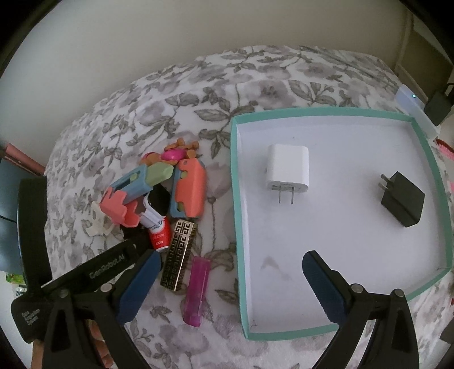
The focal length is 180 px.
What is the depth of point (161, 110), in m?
0.26
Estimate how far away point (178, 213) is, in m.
0.18
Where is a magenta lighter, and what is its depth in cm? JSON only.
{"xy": [196, 289], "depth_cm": 16.4}
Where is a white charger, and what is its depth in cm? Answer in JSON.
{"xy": [288, 168], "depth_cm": 15.5}
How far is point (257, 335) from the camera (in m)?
0.12
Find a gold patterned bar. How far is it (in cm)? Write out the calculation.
Pixel: (178, 255)
Edges: (167, 252), (189, 258)
Span in pixels = sqrt((189 - 167)^2 + (258 - 252)^2) = 23 px
True span: about 2.4 cm
Distance = focal length * true span / span in pixels = 180 * 2.4 / 23 = 18.8 cm
